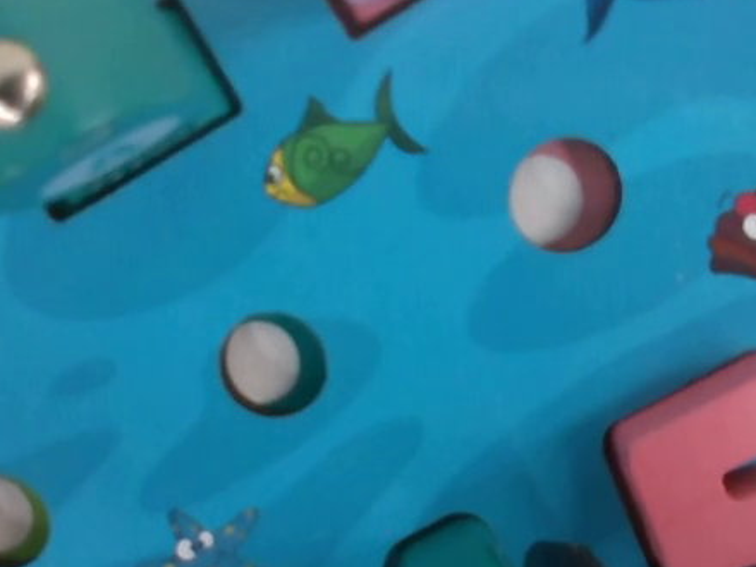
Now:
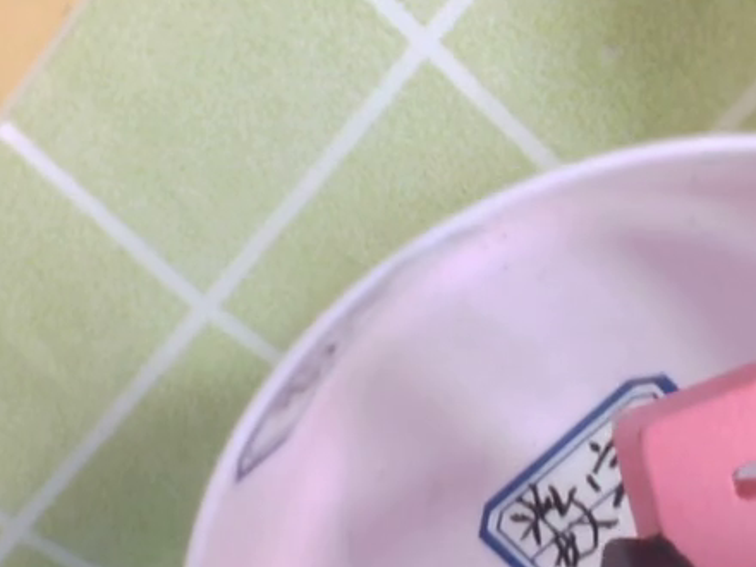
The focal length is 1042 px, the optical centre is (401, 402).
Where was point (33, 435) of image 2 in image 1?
out of view
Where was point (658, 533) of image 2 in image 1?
moved
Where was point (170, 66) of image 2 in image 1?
out of view
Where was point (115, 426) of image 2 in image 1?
out of view
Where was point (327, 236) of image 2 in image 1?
out of view
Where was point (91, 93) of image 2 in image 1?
out of view
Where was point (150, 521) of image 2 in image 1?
out of view
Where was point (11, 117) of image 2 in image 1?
out of view
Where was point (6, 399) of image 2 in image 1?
out of view
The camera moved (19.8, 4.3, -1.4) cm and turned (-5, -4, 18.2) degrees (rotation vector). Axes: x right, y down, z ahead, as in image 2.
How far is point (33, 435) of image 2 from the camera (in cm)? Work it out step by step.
Same point in image 1: out of view, so can't triangulate
Depth by eye: about 16.7 cm
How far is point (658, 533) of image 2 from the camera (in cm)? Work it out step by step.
Same point in image 1: it moved, so can't triangulate
Depth by eye: about 11.6 cm
